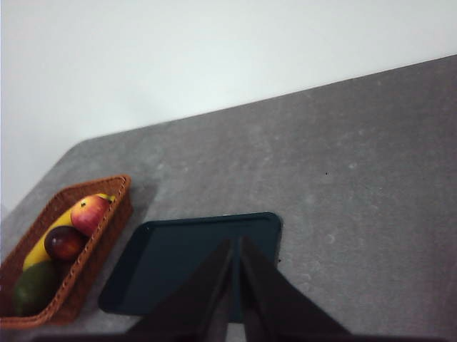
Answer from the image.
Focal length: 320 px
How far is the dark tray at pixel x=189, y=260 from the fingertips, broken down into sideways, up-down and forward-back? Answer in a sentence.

It's 67 mm left, 228 mm down and 295 mm forward.

